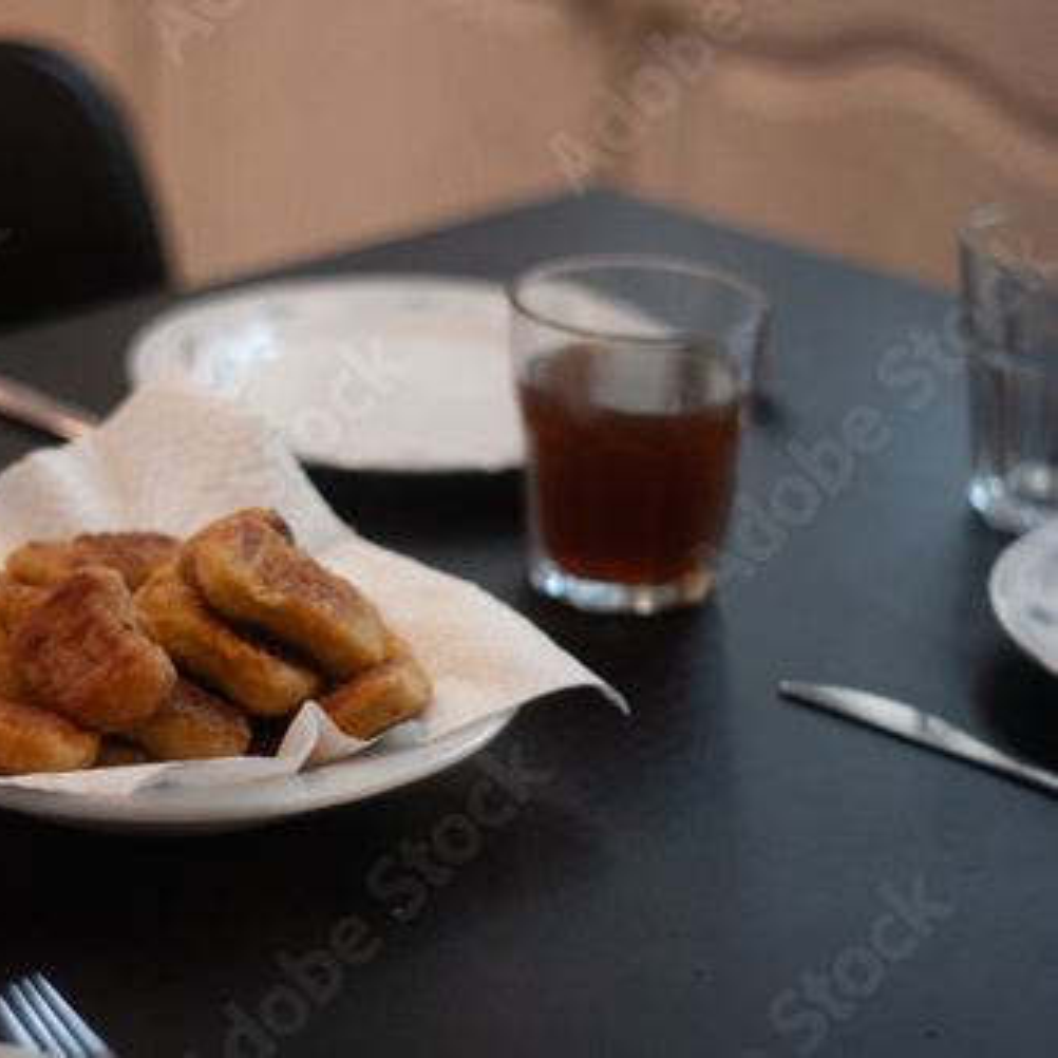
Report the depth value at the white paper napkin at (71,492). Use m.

0.937

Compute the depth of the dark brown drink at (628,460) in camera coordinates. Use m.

0.952

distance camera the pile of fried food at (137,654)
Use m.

0.802

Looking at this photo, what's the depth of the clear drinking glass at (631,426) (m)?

0.951

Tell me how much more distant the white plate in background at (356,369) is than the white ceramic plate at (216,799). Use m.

0.347

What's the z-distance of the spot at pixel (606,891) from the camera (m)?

0.811

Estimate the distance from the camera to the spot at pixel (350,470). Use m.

1.016

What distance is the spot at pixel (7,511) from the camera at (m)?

0.933

